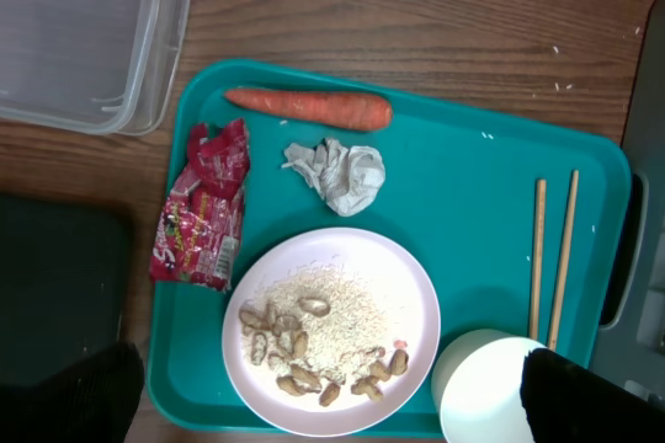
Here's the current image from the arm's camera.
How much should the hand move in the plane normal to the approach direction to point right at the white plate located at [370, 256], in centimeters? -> Right: 3.1 cm / down: 10.5 cm.
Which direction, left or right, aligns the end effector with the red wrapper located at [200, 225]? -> Left.
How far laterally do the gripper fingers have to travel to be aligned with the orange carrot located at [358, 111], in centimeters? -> Right: 2.0 cm.
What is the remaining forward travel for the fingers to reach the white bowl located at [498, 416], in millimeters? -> 193 mm.
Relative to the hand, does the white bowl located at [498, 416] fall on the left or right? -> Right.
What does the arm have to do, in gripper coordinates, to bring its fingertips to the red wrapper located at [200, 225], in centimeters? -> Left: 10.0 cm / down: 6.3 cm / forward: 19.8 cm.
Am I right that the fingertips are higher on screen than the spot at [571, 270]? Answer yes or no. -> No.
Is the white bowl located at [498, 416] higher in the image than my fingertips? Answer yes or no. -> No.
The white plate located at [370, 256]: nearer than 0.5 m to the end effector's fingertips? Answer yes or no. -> Yes.
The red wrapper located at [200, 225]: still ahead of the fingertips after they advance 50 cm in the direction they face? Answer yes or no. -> No.
